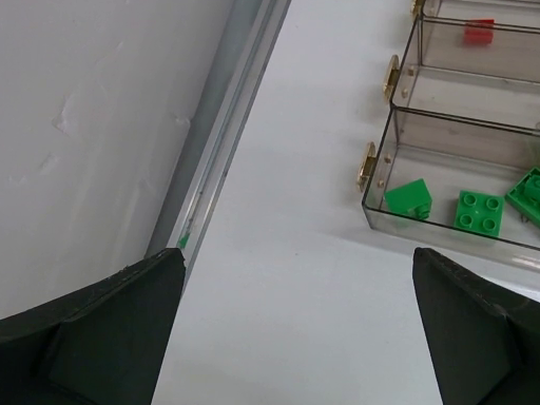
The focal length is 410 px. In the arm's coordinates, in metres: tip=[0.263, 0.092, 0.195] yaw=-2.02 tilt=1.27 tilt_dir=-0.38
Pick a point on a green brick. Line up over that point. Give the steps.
Green brick: pixel (480, 210)
Spot straight below the gripper: (357, 316)
Gap right in the image: about 0.097 m
Gap up in the image: about 0.070 m
Image right, in the arm's axes = (cos(yaw), sin(yaw)) = (cos(-2.02), sin(-2.02)) = (-0.434, -0.901)
Image up, in the arm's axes = (-sin(yaw), cos(yaw)) = (0.901, -0.434)
Move = gap right * image right + gap up * image up = 0.097 * (-0.434, -0.901) + 0.070 * (0.901, -0.434) = (0.021, -0.118) m
New position = tip + move = (0.263, 0.092) + (0.021, -0.118) = (0.284, -0.026) m
Distance to move = sqrt(0.021^2 + (-0.118)^2) = 0.120 m
Already lined up (within 0.02 m)? 0.120 >= 0.02, so no
